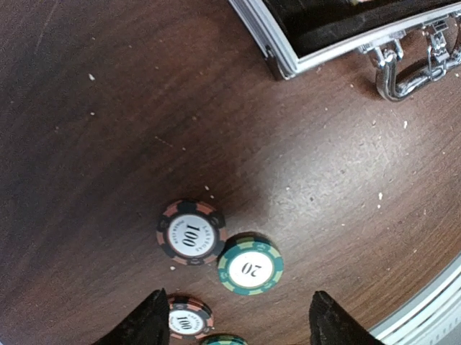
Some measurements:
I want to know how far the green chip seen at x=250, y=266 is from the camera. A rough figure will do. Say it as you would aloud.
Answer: one hundred thirty-nine millimetres
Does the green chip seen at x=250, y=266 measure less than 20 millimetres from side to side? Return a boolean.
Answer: false
